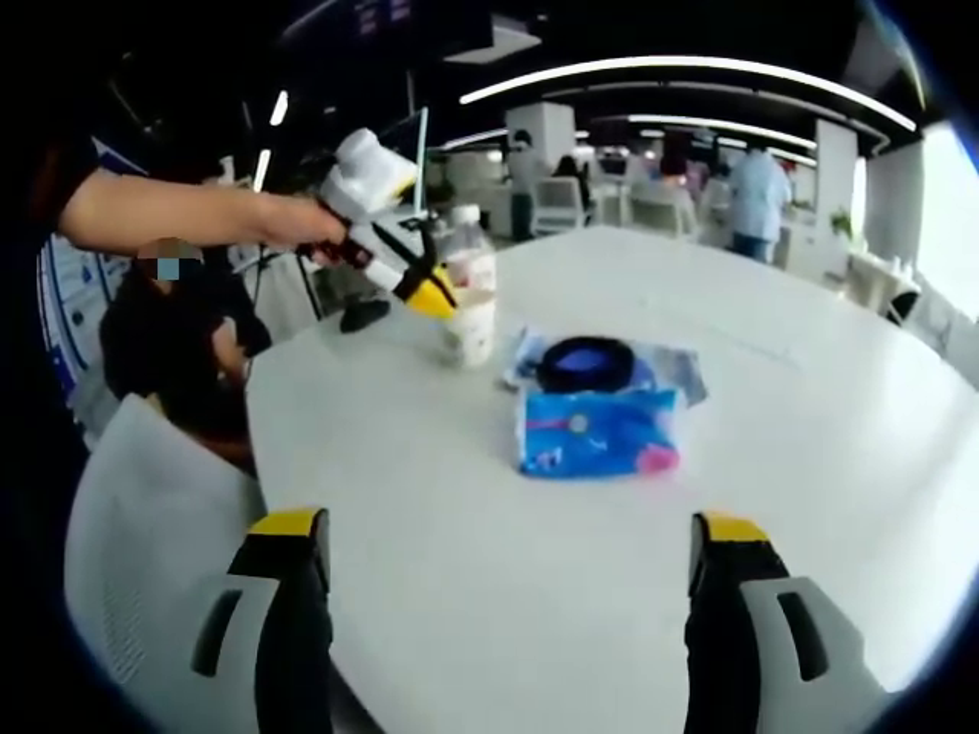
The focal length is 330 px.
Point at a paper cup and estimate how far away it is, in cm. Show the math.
Pixel: (470, 329)
Edge pixels: (469, 289), (469, 367)
Size in the image = 367 - 289 = 78 px
Actual size ≈ 9.3 cm
Distance = focal length · actual size / size in the image = 330 · 9.3 / 78 = 39.3 cm
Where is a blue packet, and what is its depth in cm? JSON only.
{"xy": [578, 435], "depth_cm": 26.3}
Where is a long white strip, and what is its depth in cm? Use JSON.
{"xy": [481, 92], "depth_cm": 359.9}
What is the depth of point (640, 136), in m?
2.64
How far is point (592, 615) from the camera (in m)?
0.15
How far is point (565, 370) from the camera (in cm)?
32.9
